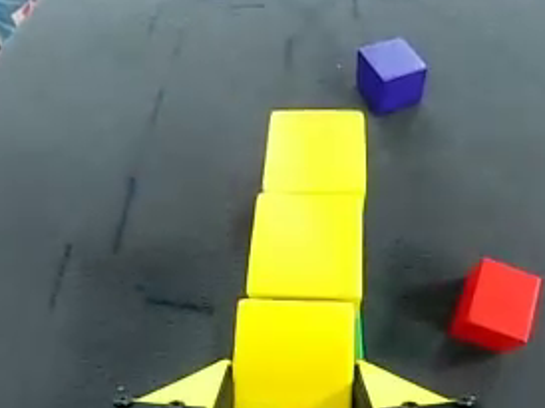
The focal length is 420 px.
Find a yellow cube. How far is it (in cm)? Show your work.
Position in the image: (297, 355)
Edges: (233, 357), (355, 362)
Apparent span = sqrt((355 - 233)**2 + (362 - 357)**2) = 122 px
Actual span ~ 3.1 cm
Distance = focal length * actual span / apparent span = 420 * 3.1 / 122 = 10.7 cm
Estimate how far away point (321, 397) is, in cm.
9.9
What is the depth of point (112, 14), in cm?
32.7
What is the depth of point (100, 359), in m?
0.190
